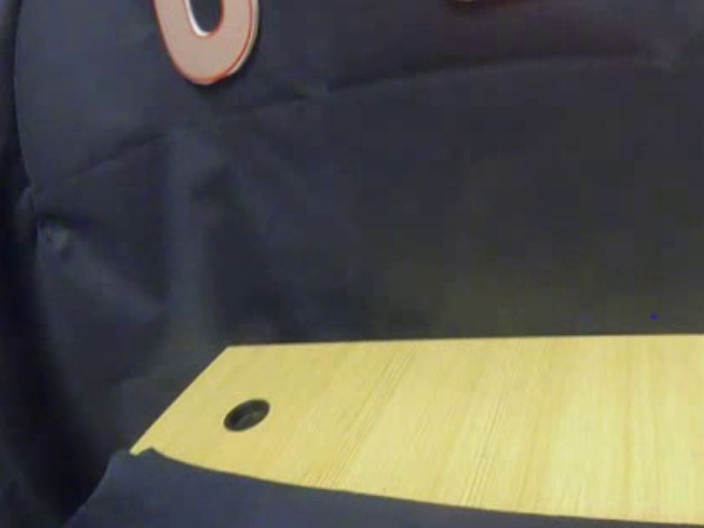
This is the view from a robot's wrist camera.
How much more depth does point 137,227 have than point 619,251? No need to be exact. Write numbers in words. -> Thirty-two centimetres
When you look at this picture and think about how far things are from the camera, which would you say is nearer, point 474,276 or the counter seen at 682,416? -> The counter seen at 682,416
How far is it from the counter seen at 682,416 over to point 542,113? No need to be exact. Write numbers in words. -> Thirty-two centimetres
In this picture, how far from the camera is point 542,113? No need to be exact. Write numbers in words. -> Forty-five centimetres
What's the straight distance from point 137,227 over to point 658,484? No need to be exact. Write numbers in words. -> Seventy-seven centimetres
Which one's nearer, point 658,484 or point 375,29? -> Point 658,484
i need the depth for point 225,210
No need to be exact. Write numbers in words. -> Seventy centimetres
